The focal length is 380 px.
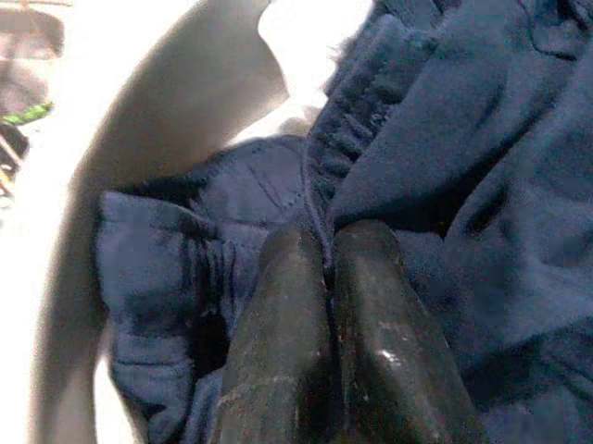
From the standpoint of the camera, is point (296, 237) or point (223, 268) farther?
point (223, 268)

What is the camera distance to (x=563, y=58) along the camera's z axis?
0.081 meters

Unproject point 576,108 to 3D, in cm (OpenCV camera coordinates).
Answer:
(5.9, -2.4, 7.8)

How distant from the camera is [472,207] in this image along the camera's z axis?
8.5cm

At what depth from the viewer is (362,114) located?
89 millimetres

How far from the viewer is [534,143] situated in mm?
80

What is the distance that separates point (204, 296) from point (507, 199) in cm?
7.5

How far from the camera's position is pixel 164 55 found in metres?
0.092

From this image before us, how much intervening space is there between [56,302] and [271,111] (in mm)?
79

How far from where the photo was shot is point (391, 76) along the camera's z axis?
0.084 meters

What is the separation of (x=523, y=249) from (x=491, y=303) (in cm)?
1.4

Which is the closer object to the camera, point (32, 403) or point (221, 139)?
point (32, 403)

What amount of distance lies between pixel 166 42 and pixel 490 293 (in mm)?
96

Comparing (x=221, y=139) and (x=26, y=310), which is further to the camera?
(x=221, y=139)

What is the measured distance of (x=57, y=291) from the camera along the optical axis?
0.081 metres

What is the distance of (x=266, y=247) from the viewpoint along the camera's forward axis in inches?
2.94

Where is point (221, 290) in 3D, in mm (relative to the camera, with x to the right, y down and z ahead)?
(-20, 18, 99)

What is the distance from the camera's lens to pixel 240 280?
99mm

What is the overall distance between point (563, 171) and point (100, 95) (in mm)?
104

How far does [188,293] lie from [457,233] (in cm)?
6.6

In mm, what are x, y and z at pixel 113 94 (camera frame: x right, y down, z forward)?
(-43, -30, 87)
